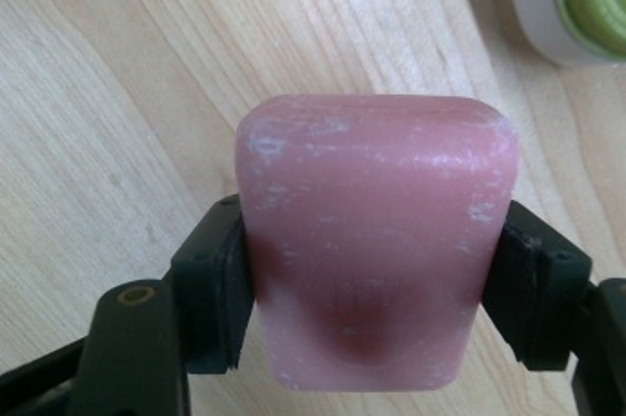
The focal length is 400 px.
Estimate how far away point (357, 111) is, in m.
0.07
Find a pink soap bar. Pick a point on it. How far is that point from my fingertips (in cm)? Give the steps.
Where the fingertips would meet: pixel (372, 231), depth ≈ 11.2 cm
Pink soap bar: pixel (377, 173), depth ≈ 6.3 cm
Ahead = object depth - fingertip depth = 6.3 - 11.2 = -4.9 cm
Right of the fingertips ≈ -0.3 cm
Down from the fingertips ≈ -1.2 cm
Straight-line distance = sqrt(ahead^2 + right^2 + down^2) = sqrt((-4.9)^2 + (-0.3)^2 + (-1.2)^2) = 5.1 cm
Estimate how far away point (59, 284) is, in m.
0.14
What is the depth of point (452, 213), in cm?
6.5
